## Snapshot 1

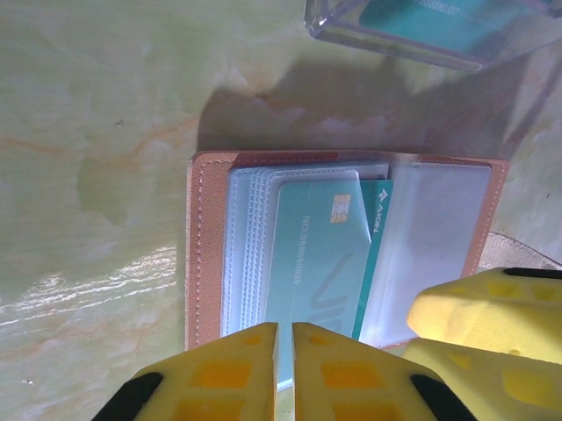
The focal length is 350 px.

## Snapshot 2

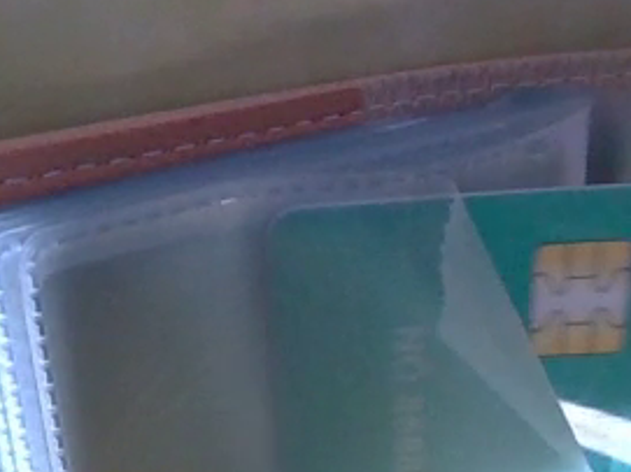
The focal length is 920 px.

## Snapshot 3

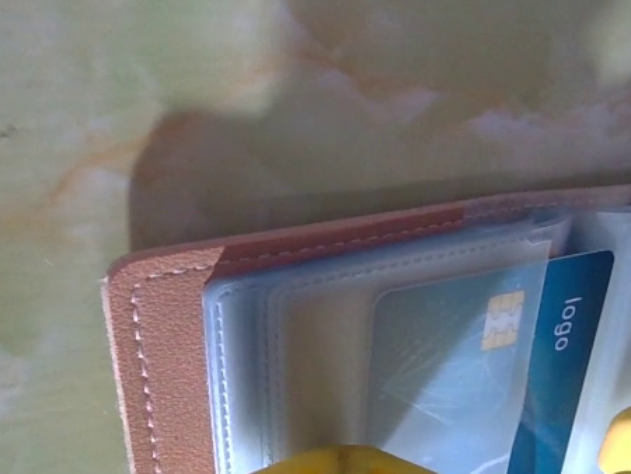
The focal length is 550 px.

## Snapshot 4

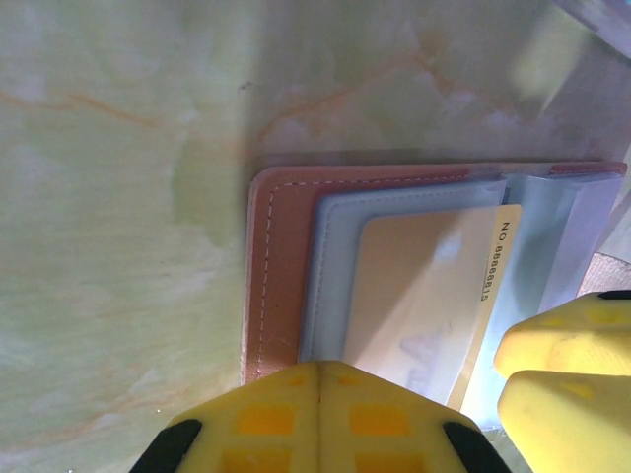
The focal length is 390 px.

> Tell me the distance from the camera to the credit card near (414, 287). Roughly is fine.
About 4 inches
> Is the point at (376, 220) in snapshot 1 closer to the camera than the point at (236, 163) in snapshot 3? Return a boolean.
False
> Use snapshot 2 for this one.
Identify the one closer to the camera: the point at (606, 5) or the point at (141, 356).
The point at (141, 356)
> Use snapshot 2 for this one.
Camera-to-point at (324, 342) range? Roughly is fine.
About 3 inches
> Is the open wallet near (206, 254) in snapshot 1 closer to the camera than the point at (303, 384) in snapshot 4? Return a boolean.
False
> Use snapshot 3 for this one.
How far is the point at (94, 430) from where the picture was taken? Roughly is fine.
About 3 inches
